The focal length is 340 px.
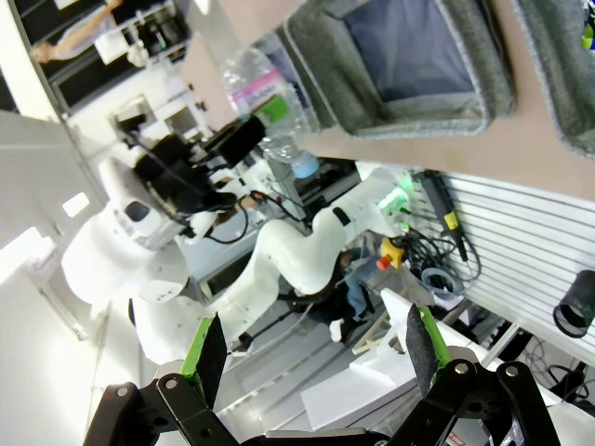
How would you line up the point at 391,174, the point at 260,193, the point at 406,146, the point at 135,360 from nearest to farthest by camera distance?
1. the point at 406,146
2. the point at 391,174
3. the point at 260,193
4. the point at 135,360

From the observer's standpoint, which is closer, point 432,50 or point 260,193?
point 432,50

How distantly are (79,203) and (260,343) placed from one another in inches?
127.64

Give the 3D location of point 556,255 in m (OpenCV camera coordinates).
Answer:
(0.498, 0.045, 0.515)

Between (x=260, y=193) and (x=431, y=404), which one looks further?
(x=260, y=193)

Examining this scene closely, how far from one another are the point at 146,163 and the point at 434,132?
0.327 m

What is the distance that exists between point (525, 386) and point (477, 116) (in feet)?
1.059

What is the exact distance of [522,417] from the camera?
67 millimetres

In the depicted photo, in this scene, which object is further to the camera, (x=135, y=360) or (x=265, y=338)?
(x=265, y=338)

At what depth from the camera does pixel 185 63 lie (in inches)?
83.18

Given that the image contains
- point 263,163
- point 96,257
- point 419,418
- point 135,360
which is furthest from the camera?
point 135,360

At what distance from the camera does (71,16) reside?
3379 mm

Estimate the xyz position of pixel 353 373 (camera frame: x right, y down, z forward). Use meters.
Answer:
(0.213, 0.526, 1.178)

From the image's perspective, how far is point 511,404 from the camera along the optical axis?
7.4cm

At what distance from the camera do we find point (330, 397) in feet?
3.474

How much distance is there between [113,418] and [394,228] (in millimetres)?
910

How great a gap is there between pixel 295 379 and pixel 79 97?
571.1 cm

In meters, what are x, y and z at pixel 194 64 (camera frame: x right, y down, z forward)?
(-0.648, -1.065, 1.931)

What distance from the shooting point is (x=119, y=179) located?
316mm

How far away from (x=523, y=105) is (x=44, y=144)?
539.7cm

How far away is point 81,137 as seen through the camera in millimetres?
5112

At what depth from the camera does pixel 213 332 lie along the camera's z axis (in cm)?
12.8

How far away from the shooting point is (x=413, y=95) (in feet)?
1.470
